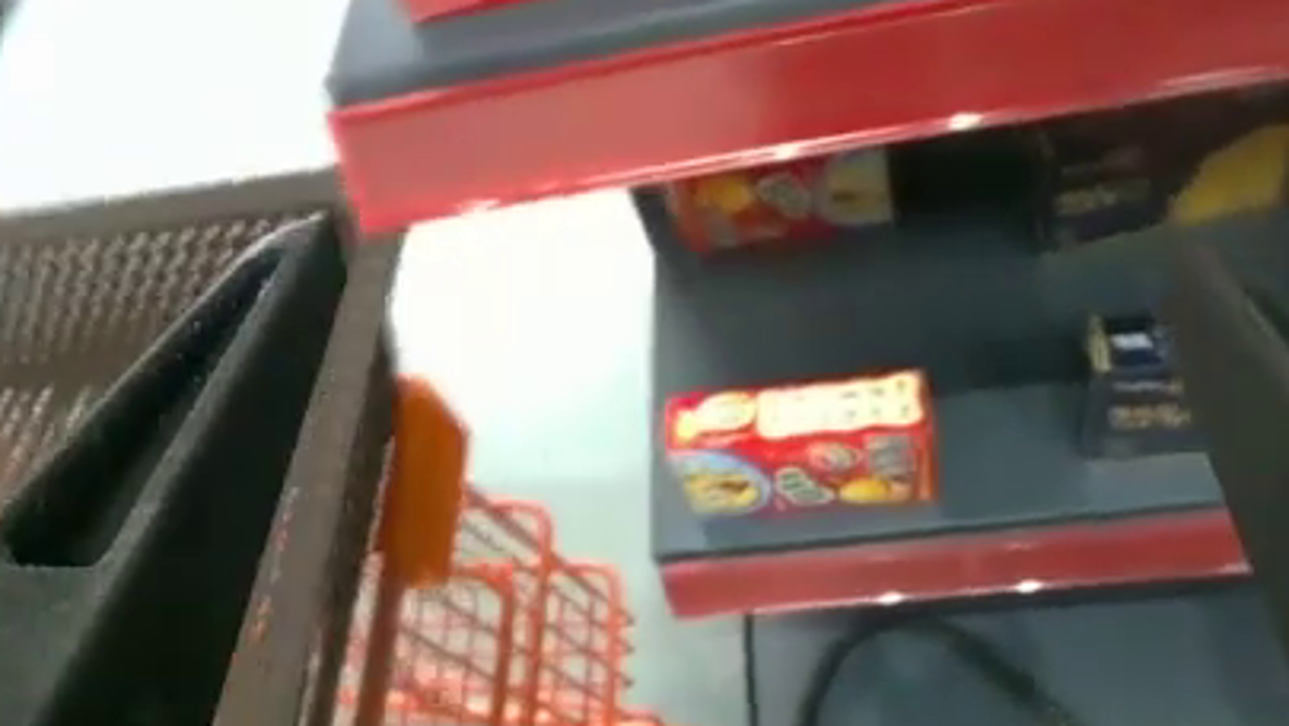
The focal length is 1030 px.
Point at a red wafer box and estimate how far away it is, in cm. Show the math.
Location: (816, 447)
Opposite edges: (670, 456), (933, 434)
Apparent size = √((933 − 670)² + (456 − 434)²) = 264 px
Real size ≈ 15.8 cm
Depth = focal length × real size ÷ apparent size = 1030 × 15.8 ÷ 264 = 61.6 cm
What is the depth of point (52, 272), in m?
0.438
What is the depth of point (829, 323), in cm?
72.5
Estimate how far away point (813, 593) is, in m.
0.721
